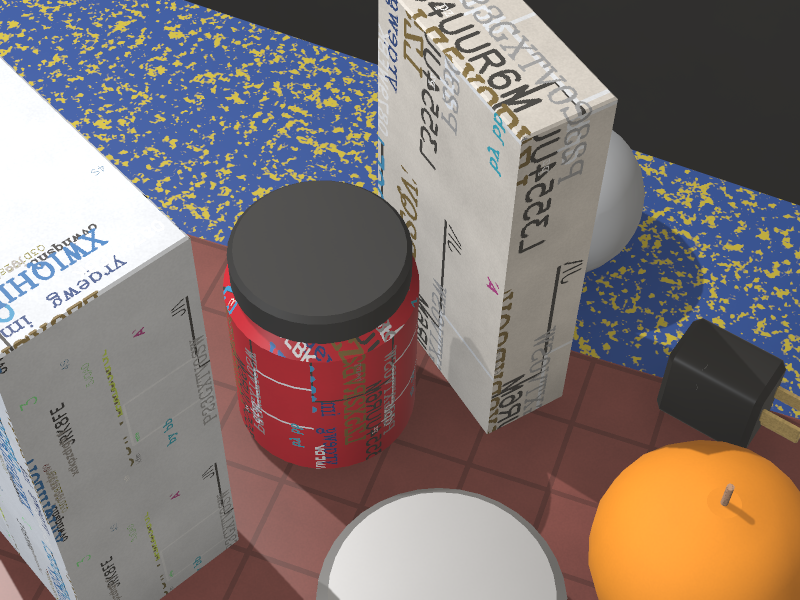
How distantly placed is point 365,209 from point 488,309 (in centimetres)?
5.6

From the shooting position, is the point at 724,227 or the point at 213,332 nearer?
the point at 213,332

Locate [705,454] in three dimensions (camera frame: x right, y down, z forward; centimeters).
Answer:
(10.2, 5.2, 48.0)

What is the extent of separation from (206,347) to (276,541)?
125 millimetres

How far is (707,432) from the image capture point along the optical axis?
22.01 inches

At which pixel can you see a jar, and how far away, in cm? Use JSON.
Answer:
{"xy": [323, 322], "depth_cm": 47.7}

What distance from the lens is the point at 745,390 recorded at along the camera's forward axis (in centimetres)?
53.2

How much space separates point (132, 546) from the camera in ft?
1.573

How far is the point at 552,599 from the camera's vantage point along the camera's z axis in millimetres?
483

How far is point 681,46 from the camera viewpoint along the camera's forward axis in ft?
3.079

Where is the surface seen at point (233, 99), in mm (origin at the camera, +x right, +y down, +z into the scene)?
(-78, -94, 673)

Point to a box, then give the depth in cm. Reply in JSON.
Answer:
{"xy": [491, 190], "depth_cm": 46.4}

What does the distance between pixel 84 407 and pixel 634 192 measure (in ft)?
0.848

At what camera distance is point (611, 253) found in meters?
0.582

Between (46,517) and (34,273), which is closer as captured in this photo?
(34,273)

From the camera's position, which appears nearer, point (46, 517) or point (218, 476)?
point (46, 517)

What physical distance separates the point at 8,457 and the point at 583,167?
19.8cm

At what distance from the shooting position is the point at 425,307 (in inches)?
22.22

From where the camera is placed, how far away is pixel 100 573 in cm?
47.6
